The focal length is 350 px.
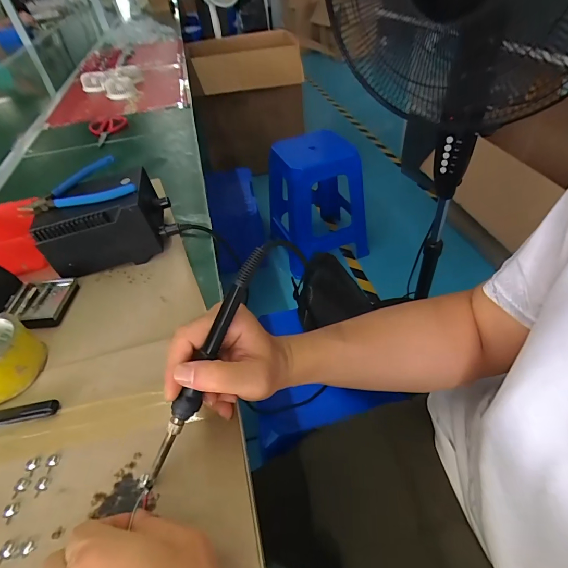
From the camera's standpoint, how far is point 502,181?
1245 mm

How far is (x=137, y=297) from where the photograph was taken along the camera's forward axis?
17.30 inches

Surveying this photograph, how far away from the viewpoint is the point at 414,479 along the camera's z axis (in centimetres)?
39.8

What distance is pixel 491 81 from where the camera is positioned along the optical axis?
1.845 ft

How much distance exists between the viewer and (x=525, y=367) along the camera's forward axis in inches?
10.45

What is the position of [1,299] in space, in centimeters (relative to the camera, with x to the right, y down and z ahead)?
(-33.7, 1.8, 41.8)

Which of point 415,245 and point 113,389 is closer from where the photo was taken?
point 113,389

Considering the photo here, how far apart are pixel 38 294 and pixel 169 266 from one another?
164 millimetres

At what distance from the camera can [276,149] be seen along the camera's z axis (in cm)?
133.1

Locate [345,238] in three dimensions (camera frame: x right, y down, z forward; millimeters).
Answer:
(262, -195, 1498)

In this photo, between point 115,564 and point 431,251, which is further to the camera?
point 431,251

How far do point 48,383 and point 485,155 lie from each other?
134.6cm

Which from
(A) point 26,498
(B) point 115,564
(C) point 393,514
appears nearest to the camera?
(B) point 115,564

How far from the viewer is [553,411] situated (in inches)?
9.69

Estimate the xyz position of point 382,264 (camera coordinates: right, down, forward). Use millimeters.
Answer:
(441, -85, 1575)

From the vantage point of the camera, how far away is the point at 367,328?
1.176 feet

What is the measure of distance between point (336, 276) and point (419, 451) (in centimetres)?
37.2

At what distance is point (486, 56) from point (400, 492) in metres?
0.60

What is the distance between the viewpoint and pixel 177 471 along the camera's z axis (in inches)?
11.50

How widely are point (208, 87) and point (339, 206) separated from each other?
3.878 ft

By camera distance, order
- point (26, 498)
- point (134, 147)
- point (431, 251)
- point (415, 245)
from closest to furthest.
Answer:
1. point (26, 498)
2. point (134, 147)
3. point (431, 251)
4. point (415, 245)

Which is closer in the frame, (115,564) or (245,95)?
(115,564)

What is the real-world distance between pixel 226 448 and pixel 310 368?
0.332ft
